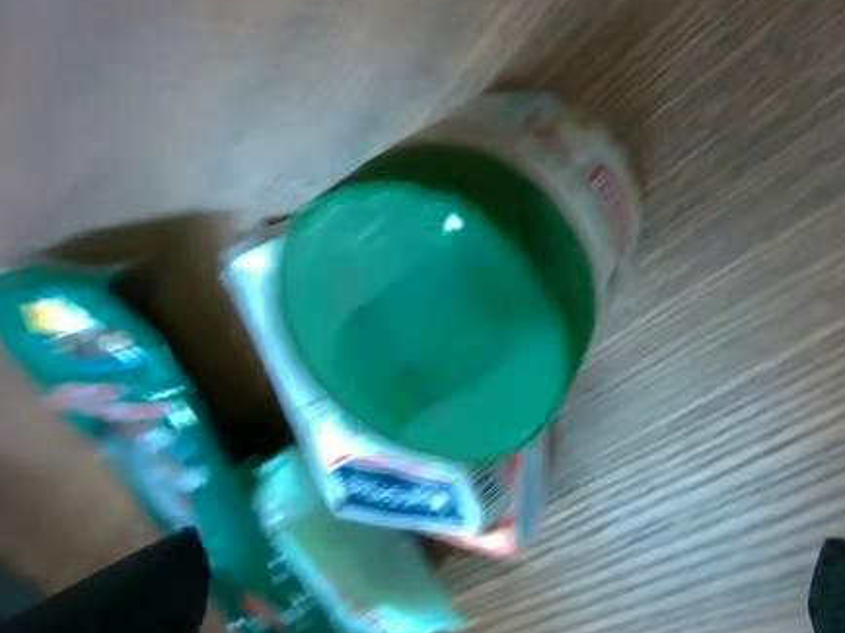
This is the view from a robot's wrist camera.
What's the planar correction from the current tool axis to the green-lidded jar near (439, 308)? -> Left 0.5 in; up 1.0 in
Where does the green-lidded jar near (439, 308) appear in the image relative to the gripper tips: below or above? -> Above
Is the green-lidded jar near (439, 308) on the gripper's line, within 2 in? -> Yes
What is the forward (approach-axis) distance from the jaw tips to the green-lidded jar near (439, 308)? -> 1.7 in
